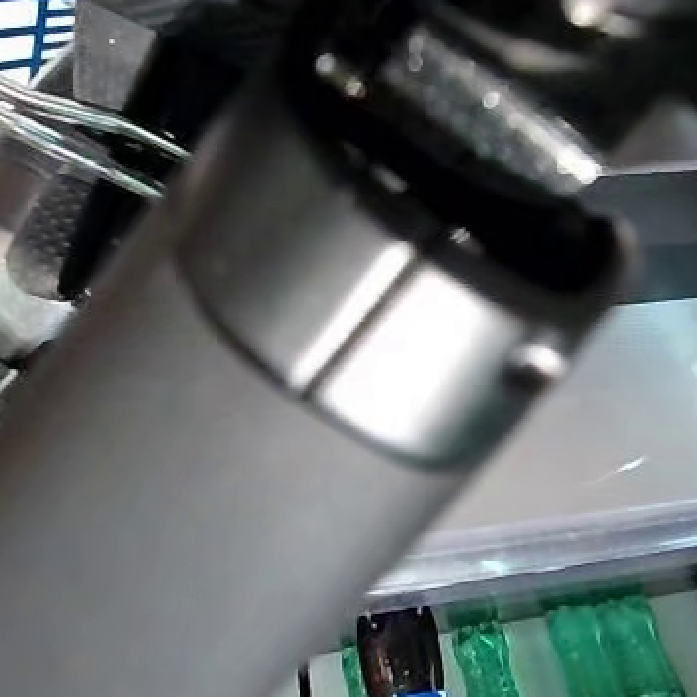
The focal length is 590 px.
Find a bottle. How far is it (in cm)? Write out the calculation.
Pixel: (397, 644)
Edge pixels: (364, 680), (442, 668)
Apparent span = sqrt((442 - 364)^2 + (680 - 668)^2) = 79 px
Physical span: about 5.9 cm
Distance from the camera = focal length * physical span / apparent span = 590 * 5.9 / 79 = 44.1 cm
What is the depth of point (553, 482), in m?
0.755
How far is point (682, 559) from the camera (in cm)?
46.6
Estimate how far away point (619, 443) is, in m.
0.792
